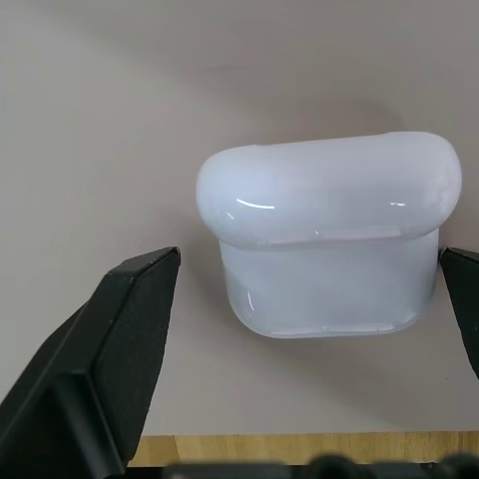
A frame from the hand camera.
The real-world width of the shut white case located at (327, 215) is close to 0.05m.
